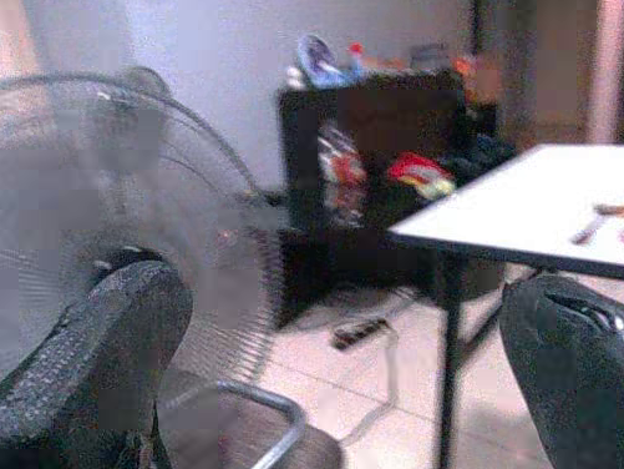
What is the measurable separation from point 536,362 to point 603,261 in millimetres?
550

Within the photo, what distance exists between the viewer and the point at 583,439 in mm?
72

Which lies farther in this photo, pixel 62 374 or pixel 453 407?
pixel 453 407

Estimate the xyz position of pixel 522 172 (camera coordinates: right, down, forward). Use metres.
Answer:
(0.380, -0.111, 0.919)

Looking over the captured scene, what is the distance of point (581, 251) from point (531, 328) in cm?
57.2

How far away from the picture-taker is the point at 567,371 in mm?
77

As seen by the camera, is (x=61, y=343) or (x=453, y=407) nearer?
(x=61, y=343)

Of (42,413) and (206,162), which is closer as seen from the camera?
(42,413)

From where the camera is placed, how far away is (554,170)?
0.910m

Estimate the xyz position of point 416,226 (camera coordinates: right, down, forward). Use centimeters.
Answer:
(15.4, -1.2, 74.7)

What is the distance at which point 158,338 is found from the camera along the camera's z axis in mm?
78

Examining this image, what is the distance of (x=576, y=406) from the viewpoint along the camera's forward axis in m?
0.074

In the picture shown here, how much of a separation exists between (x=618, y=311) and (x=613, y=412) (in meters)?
0.015

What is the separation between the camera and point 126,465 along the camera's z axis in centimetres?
6.3

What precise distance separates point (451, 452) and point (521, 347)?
800 mm

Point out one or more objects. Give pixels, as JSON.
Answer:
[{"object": "dark cabinet", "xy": [386, 162]}]

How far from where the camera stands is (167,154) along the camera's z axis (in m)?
0.375

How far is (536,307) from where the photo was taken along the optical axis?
8.7 centimetres
